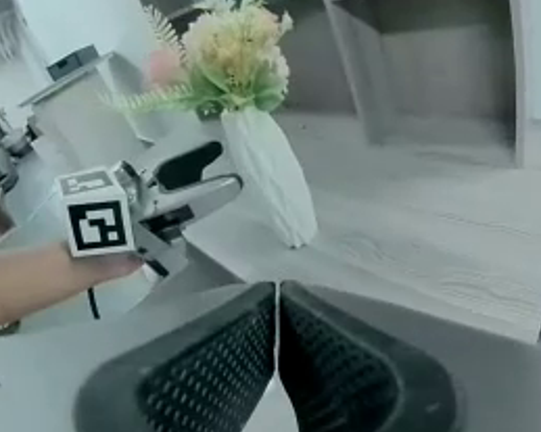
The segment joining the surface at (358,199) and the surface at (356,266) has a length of one hundred twelve millimetres.
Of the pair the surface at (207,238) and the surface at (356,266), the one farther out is the surface at (207,238).
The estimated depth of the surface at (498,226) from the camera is three hundred seven millimetres.
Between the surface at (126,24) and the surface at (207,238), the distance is one thousand ninety-nine millimetres.
